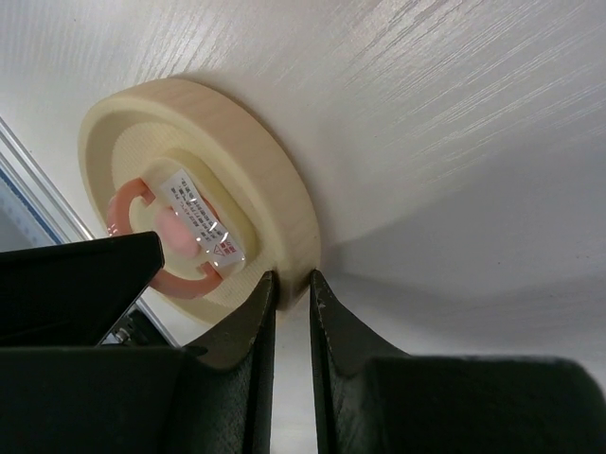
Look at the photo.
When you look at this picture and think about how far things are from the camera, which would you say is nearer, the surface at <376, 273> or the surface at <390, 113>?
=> The surface at <390, 113>
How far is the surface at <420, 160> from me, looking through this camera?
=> About 10.2 centimetres
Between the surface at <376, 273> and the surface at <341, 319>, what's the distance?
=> About 4.0 centimetres
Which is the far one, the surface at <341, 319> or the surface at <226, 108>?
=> The surface at <226, 108>
